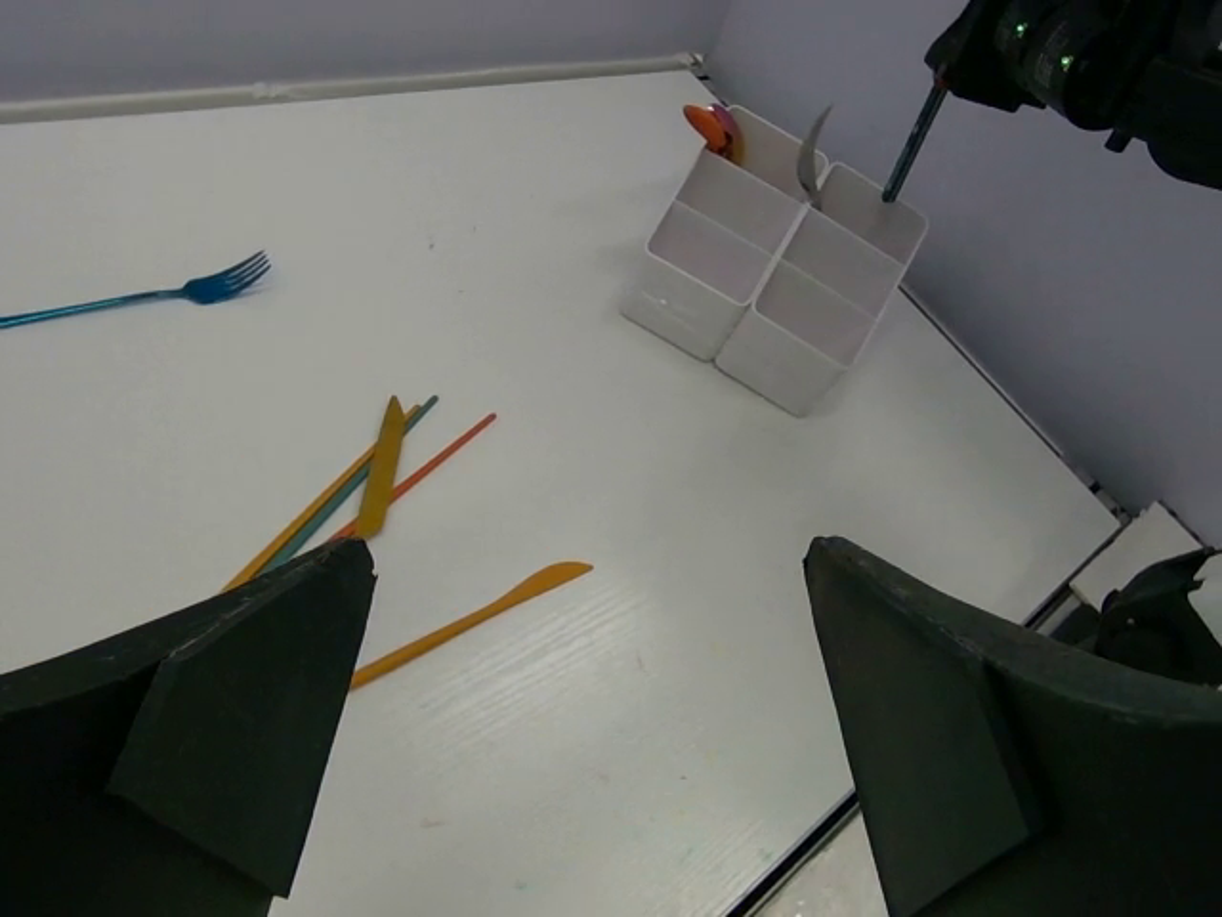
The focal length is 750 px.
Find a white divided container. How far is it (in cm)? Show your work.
Position in the image: (816, 310)
Edge pixels: (764, 394), (881, 201)
Apparent span = √((881 - 764)² + (394 - 201)²) = 226 px
Physical span ≈ 18.8 cm
Depth = focal length × physical span / apparent span = 750 × 18.8 / 226 = 62.4 cm
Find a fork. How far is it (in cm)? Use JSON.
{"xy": [226, 285], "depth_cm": 51.1}
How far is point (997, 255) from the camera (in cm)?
76.9
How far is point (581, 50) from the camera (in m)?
0.838
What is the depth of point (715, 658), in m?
0.485
